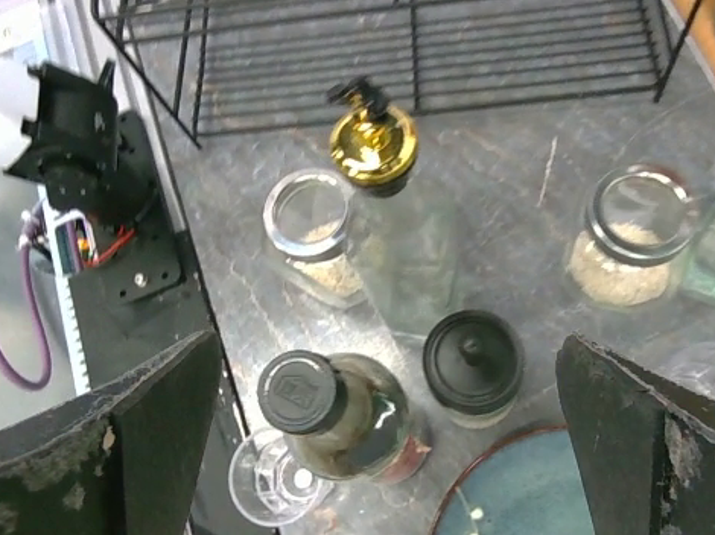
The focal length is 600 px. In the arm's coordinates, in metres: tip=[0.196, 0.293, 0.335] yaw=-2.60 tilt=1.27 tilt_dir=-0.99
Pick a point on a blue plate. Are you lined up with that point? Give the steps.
Blue plate: at (524, 497)
Where the gripper would land if lowered straight down: (443, 458)
Offset right in the image: about 0.055 m
Offset up in the image: about -0.029 m
Image right, in the arm's axes = (cos(yaw), sin(yaw)) = (cos(-2.60), sin(-2.60)) = (-0.857, -0.516)
Image up, in the arm's axes = (-sin(yaw), cos(yaw)) = (0.516, -0.857)
Move = offset right * image right + offset up * image up = 0.055 * (-0.857, -0.516) + (-0.029) * (0.516, -0.857) = (-0.062, -0.004) m
New position = tip + move = (0.196, 0.293) + (-0.062, -0.004) = (0.134, 0.289) m
Length of the move = sqrt((-0.062)^2 + (-0.004)^2) = 0.062 m
Lined up (within 0.02 m)? 0.062 >= 0.02, so no
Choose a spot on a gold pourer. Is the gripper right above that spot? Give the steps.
Gold pourer: at (374, 140)
Where the gripper would land if lowered straight down: (443, 458)
Offset right in the image: about -0.010 m
Offset up in the image: about 0.096 m
Image right, in the arm's axes = (cos(yaw), sin(yaw)) = (cos(-2.60), sin(-2.60)) = (-0.857, -0.516)
Image up, in the arm's axes = (-sin(yaw), cos(yaw)) = (0.516, -0.857)
Move = offset right * image right + offset up * image up = -0.010 * (-0.857, -0.516) + 0.096 * (0.516, -0.857) = (0.058, -0.077) m
New position = tip + move = (0.196, 0.293) + (0.058, -0.077) = (0.254, 0.216) m
Length of the move = sqrt(0.058^2 + (-0.077)^2) = 0.096 m
Lined up (within 0.02 m)? 0.096 >= 0.02, so no
